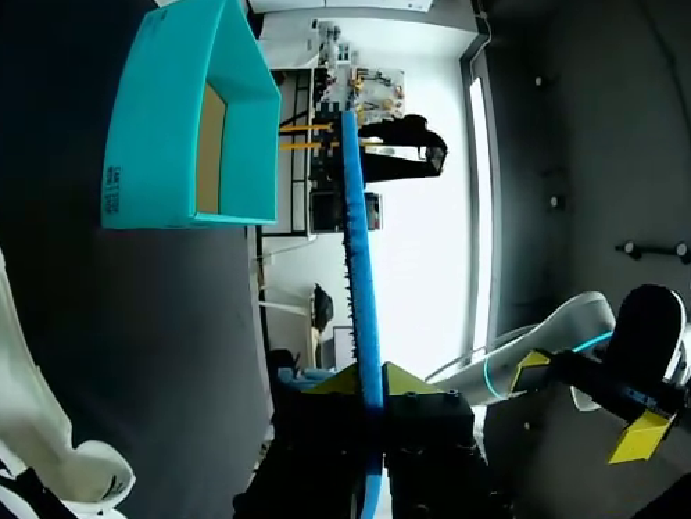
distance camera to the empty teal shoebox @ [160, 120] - 23.7 cm
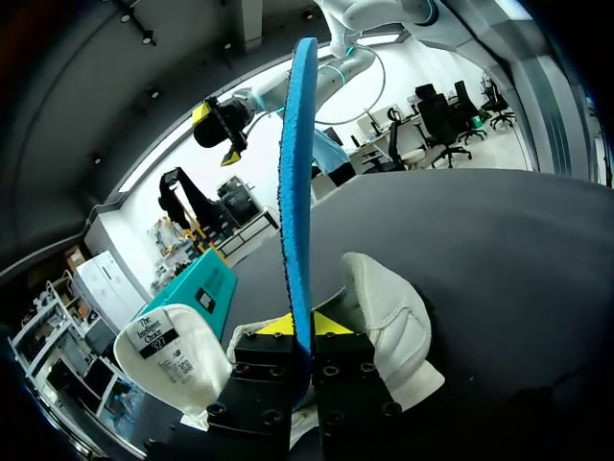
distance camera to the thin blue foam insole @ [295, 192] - 7.3 cm
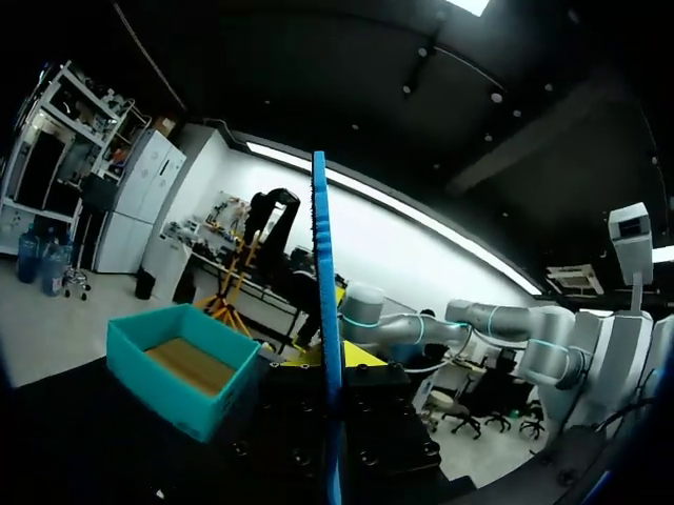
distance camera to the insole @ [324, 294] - 8.6 cm
